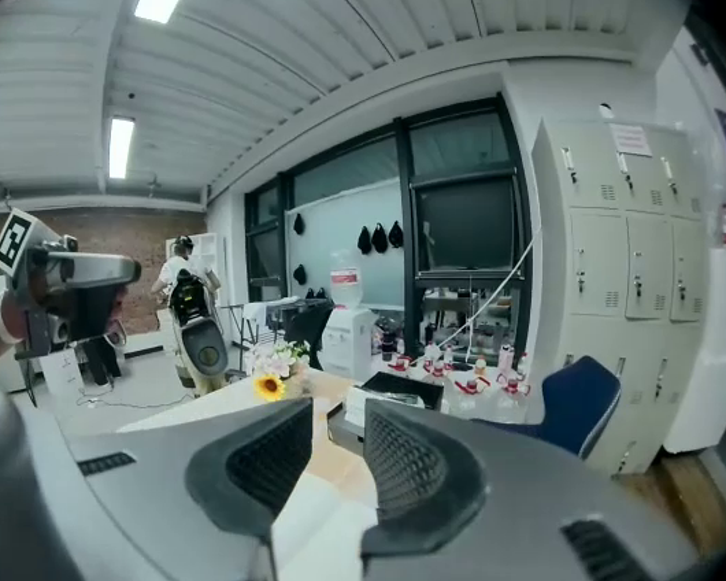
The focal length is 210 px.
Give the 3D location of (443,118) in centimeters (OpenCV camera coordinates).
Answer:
(78.2, -159.6, 159.6)

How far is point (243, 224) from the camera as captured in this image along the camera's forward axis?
3092mm

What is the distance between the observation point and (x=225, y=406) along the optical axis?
517 millimetres

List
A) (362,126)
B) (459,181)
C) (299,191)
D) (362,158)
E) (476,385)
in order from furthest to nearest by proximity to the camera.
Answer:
(299,191), (362,158), (362,126), (459,181), (476,385)

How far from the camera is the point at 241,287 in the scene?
10.175 feet

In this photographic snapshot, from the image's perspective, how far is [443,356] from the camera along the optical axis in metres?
1.649

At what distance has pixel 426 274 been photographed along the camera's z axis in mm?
1743

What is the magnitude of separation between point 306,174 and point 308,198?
35.0 cm

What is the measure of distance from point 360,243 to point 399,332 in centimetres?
102.8

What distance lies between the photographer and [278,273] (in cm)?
286.3

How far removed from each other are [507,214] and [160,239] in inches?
194.56

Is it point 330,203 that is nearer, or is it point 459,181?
point 459,181

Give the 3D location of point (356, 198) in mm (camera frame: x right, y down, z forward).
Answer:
(-52, -979, 2104)

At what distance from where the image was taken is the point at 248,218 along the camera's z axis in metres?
3.131

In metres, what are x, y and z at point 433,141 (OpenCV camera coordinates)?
(0.696, -1.406, 1.725)

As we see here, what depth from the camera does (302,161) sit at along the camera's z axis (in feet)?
7.811

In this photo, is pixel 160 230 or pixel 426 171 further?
pixel 160 230

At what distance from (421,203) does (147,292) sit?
435.6cm

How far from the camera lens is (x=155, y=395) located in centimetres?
148.2

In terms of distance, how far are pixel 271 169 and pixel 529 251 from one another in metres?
3.043

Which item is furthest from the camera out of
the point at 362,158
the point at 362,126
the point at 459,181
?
the point at 362,158

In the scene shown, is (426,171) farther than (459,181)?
Yes

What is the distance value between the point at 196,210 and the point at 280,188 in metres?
2.068
